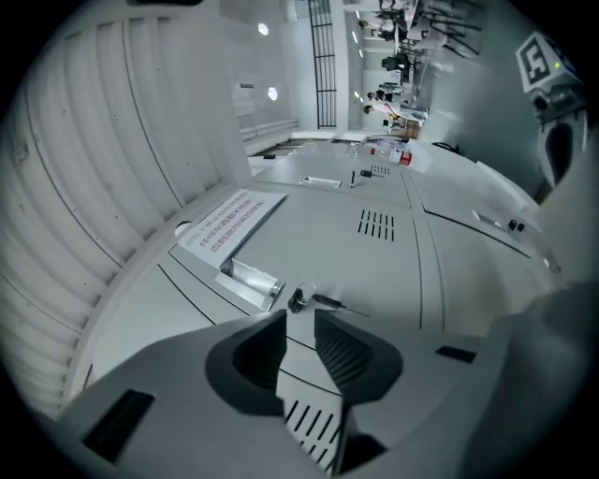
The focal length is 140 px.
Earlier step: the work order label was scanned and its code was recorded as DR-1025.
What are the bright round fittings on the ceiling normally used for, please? Lighting the room
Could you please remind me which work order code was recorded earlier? The recorded work order code was DR-1025.
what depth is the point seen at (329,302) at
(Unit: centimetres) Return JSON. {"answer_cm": 14.1}
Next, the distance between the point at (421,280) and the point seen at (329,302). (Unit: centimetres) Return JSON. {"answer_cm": 12.4}
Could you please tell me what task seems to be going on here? Apparently reaching for a small item
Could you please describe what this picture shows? A fisheye view shows a gripper with dark jaws over a pale grey surface holding a few small items and a white sign with reddish print, with a large room in the background.
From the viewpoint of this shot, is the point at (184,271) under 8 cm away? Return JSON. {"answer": false}
